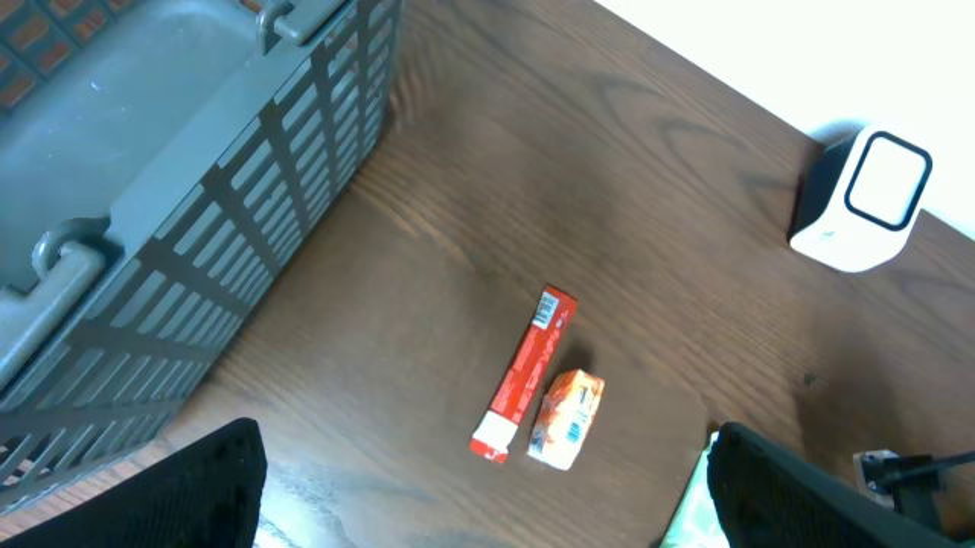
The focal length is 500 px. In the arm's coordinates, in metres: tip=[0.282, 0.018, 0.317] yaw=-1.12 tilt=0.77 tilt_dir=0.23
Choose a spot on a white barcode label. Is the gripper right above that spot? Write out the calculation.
White barcode label: at (550, 302)
Where the gripper would land: (403, 425)
Offset right in the image ≈ 0.123 m
Offset up in the image ≈ 0.108 m
Image right, in the arm's axes = (cos(yaw), sin(yaw)) = (cos(-1.12), sin(-1.12)) = (0.436, -0.900)
Image up, in the arm's axes = (-sin(yaw), cos(yaw)) = (0.900, 0.436)
Move = offset right × image right + offset up × image up = 0.123 × (0.436, -0.900) + 0.108 × (0.900, 0.436) = (0.151, -0.064) m
New position = tip + move = (0.282, 0.018) + (0.151, -0.064) = (0.433, -0.046) m
Distance to move = √(0.151² + (-0.064)²) = 0.164 m
Lined up (within 0.02 m)? 0.164 ≥ 0.02, so no
